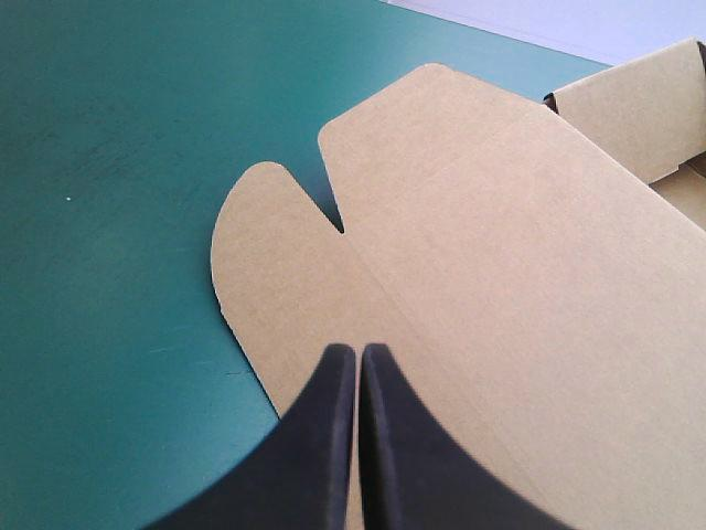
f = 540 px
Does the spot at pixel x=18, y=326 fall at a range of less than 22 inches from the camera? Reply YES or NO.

YES.

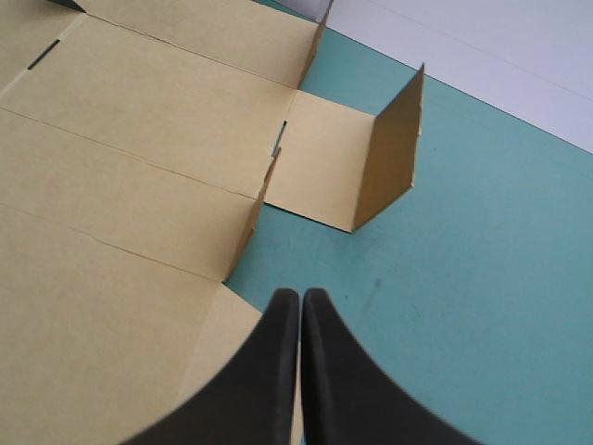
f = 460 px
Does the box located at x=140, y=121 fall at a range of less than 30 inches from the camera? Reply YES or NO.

YES.

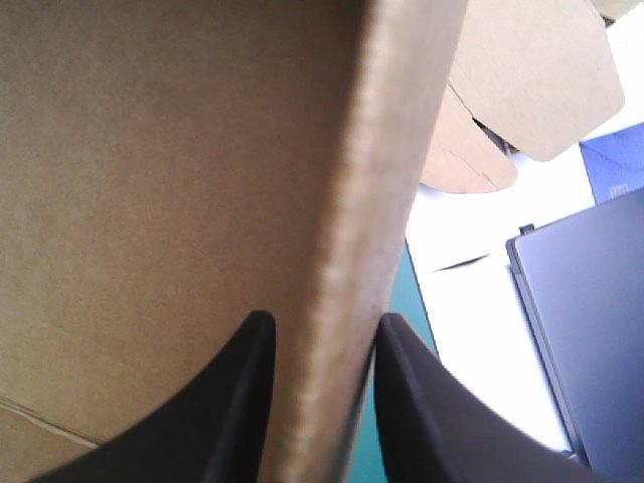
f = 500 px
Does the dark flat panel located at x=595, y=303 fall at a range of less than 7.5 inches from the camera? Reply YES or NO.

NO.

